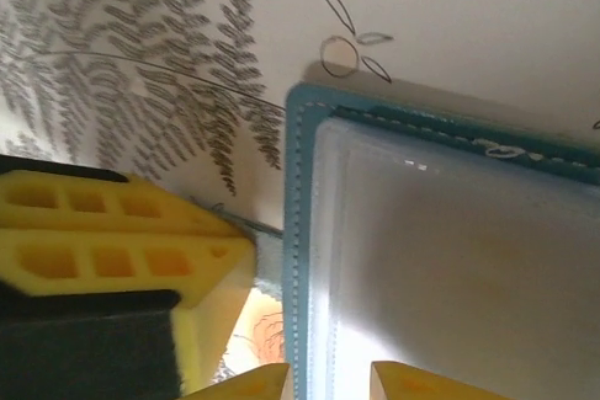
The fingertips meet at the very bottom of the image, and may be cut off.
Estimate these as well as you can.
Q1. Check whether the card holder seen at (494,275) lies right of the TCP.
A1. Yes.

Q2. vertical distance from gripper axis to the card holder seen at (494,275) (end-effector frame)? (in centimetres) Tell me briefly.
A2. About 2.6 centimetres up.

